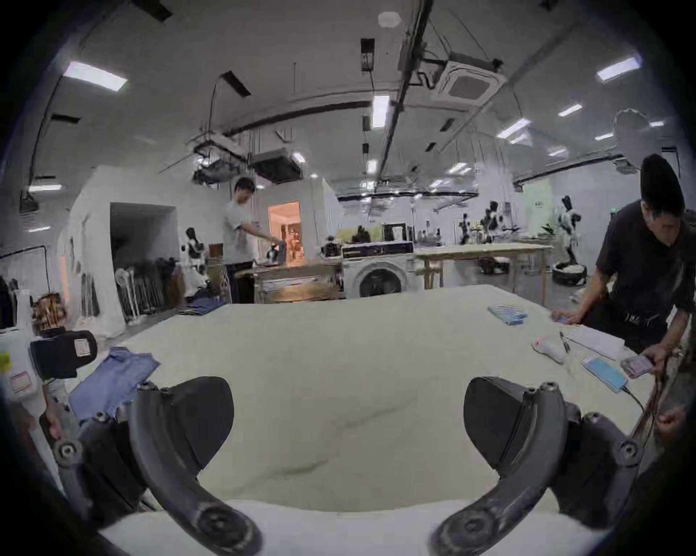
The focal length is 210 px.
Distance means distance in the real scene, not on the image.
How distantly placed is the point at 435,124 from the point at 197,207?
8327 millimetres

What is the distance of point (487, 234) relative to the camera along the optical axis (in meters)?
3.81

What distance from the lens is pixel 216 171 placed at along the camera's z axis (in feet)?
14.65

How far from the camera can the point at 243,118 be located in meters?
3.30

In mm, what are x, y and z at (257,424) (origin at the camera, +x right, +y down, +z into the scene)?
(-174, 281, 305)

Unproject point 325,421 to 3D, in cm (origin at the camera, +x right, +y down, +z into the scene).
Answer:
(-4.3, 26.6, 32.3)

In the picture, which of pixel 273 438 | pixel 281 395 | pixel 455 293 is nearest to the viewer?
pixel 273 438

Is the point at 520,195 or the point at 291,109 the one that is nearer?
the point at 291,109

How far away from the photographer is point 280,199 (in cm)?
622.0

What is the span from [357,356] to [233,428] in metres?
0.37

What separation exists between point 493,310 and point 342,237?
735.4 centimetres

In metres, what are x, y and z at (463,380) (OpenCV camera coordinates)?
(0.258, 0.229, 0.378)

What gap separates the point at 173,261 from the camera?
3.44 metres

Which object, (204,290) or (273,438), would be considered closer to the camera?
(273,438)

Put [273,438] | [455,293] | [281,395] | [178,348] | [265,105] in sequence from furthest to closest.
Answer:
[265,105]
[455,293]
[178,348]
[281,395]
[273,438]

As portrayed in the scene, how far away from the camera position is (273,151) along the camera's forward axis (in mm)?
4523

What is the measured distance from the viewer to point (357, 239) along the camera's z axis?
6324mm

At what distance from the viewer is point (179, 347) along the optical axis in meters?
0.59

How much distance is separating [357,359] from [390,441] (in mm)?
276

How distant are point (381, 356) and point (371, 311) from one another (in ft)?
1.26

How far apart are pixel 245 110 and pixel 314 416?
204.63 inches

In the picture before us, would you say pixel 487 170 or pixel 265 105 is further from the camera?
pixel 487 170

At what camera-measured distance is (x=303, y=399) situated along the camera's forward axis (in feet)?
1.26
